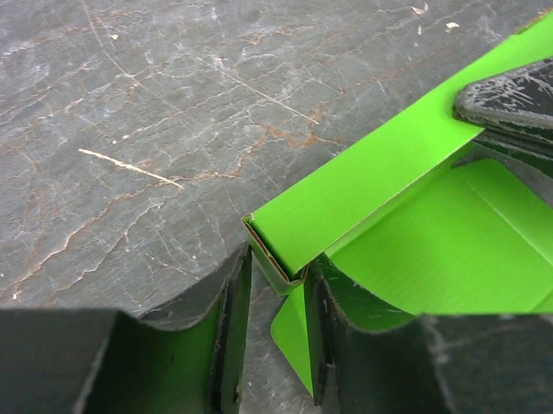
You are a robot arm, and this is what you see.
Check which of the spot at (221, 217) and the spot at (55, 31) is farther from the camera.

spot at (55, 31)

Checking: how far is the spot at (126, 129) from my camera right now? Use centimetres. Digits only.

20.5

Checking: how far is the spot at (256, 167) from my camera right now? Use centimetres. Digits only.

19.7

